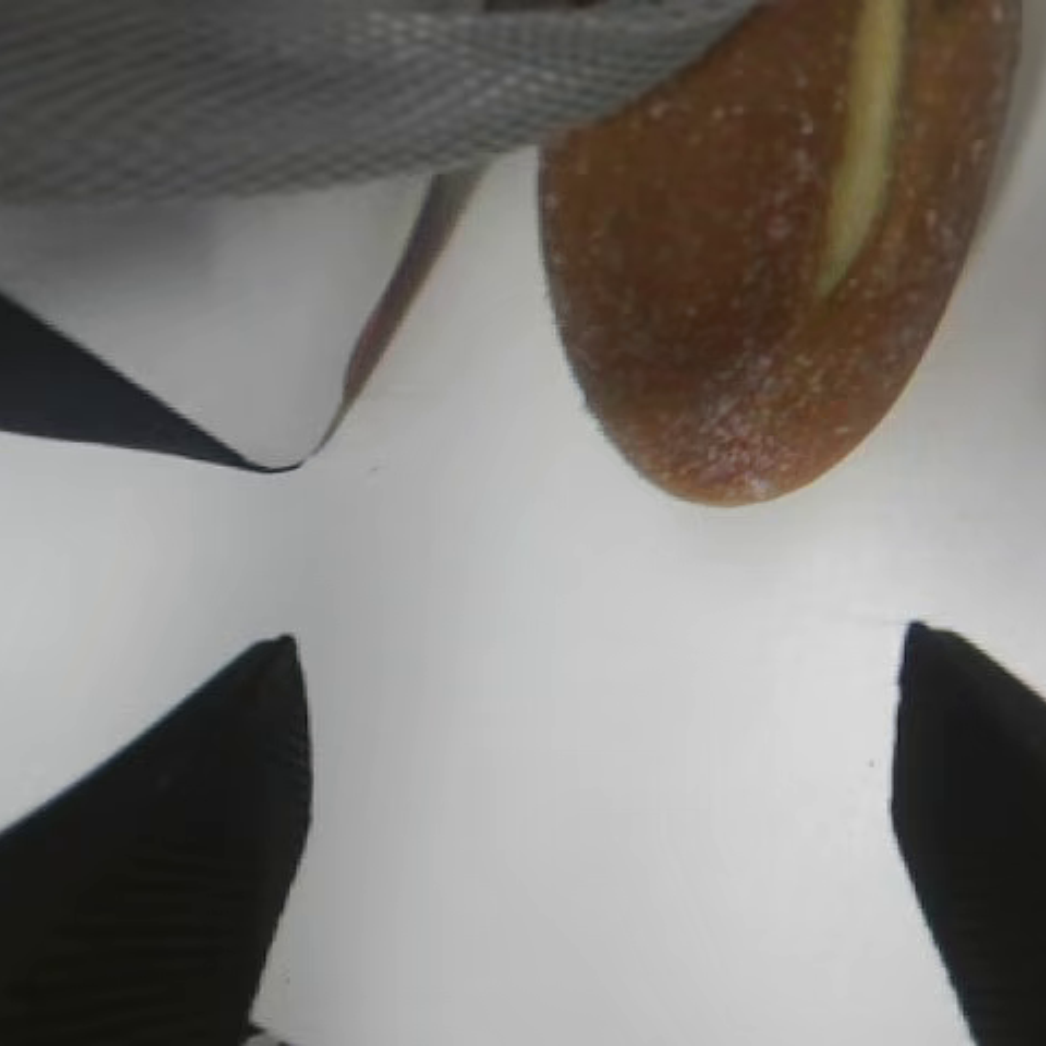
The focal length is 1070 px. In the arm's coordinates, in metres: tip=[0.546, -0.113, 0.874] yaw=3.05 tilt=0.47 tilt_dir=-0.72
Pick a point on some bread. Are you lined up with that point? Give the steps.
Bread: pixel (779, 242)
Going straight down, the gripper lands at: (768, 545)
Error right in the picture ≈ 0.012 m
Error up in the picture ≈ 0.053 m
Picture right, in the arm's axes = (cos(yaw), sin(yaw)) = (cos(3.05), sin(3.05)) = (-0.996, 0.091)
Picture up, in the arm's axes = (-sin(yaw), cos(yaw)) = (-0.091, -0.996)
Move = error right × picture right + error up × picture up = 0.012 × (-0.996, 0.091) + 0.053 × (-0.091, -0.996) = (-0.017, -0.052) m
Goal = tip + move = (0.546, -0.113) + (-0.017, -0.052) = (0.529, -0.165) m
Distance to move = √((-0.017)² + (-0.052)²) = 0.055 m
Lined up (within 0.02 m)? 0.055 ≥ 0.02, so no
